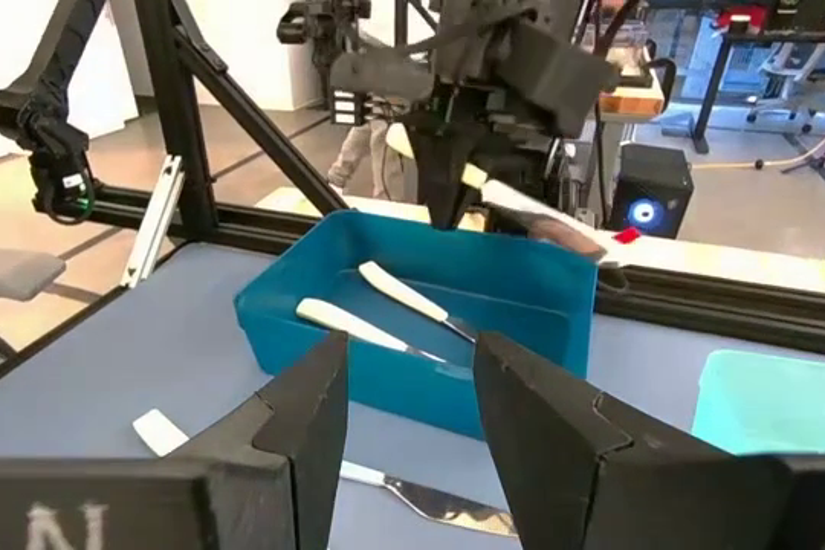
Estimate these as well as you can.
[request] Which of the gripper's sides, left or right, faces the handle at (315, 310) from the wrist camera's view?
Options: right | left
[reply] left
[request] If a rail moved the gripper sideways until it reached the handle, would it carry the gripper right or left in the camera image?
Options: left | right
[reply] left
